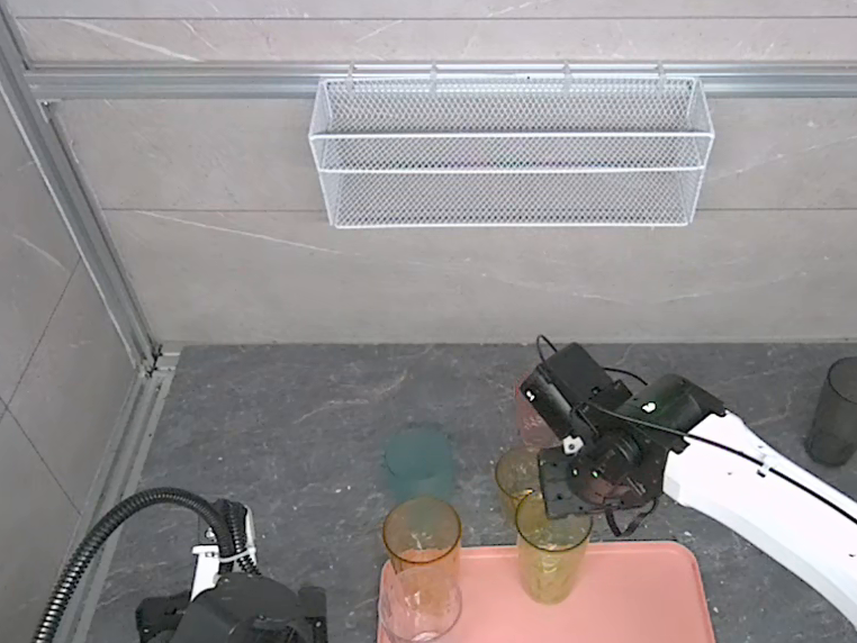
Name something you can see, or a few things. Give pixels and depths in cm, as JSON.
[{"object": "teal frosted cup", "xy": [408, 455], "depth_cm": 97.7}]
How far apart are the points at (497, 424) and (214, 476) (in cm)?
38.7
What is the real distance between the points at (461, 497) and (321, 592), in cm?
43.4
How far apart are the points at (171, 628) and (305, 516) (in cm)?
44.6
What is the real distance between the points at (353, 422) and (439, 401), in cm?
12.4
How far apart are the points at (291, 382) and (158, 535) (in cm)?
28.7
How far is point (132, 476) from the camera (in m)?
1.11
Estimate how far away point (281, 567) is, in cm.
99.8
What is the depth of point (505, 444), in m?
1.12
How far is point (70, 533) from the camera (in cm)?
109.3
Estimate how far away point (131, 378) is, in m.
1.27
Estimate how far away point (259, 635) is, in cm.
49.9
